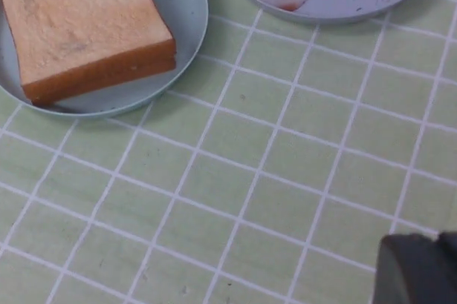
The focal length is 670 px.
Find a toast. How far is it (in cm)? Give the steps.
Position in the image: (93, 38)
Endpoints: (13, 41), (153, 1)
Apparent span = sqrt((153 - 13)**2 + (41 - 1)**2) = 146 px
Physical span ~ 11.1 cm
Depth = focal length * physical span / apparent span = 670 * 11.1 / 146 = 50.9 cm
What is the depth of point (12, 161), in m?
0.51
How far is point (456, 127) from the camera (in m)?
0.48
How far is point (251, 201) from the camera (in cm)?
47.0
